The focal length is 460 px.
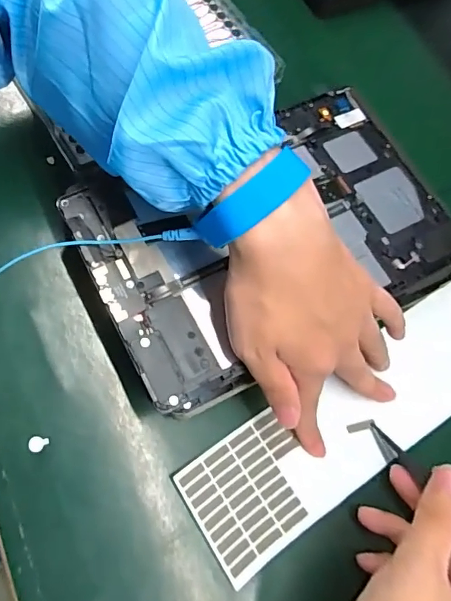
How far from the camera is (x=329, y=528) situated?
0.330 meters

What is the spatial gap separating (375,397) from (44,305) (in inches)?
9.39

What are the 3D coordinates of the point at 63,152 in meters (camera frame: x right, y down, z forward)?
(-0.133, -0.122, 0.338)

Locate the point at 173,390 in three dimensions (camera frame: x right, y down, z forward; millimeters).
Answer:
(-35, 48, 267)

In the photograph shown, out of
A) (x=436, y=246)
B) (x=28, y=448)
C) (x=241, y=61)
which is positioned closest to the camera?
(x=241, y=61)

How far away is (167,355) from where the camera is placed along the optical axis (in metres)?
0.270

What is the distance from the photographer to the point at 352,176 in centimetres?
34.6

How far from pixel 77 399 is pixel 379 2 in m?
0.496

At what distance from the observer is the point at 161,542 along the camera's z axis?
0.973 feet

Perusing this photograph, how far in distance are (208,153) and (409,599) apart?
0.245m

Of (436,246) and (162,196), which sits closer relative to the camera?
(162,196)

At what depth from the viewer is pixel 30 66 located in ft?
0.785

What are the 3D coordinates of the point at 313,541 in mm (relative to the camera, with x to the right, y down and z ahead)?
(45, 145, 327)

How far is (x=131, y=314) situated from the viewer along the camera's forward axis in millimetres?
272

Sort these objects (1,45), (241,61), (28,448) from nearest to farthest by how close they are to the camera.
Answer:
1. (241,61)
2. (1,45)
3. (28,448)

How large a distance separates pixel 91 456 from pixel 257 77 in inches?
9.60

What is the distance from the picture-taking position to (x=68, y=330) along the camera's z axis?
12.29 inches

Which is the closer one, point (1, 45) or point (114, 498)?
point (1, 45)

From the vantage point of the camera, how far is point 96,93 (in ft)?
0.707

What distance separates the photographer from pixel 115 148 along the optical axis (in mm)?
207

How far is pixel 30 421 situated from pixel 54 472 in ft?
0.115

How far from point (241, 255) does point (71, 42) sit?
13.7cm

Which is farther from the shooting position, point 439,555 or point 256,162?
point 439,555
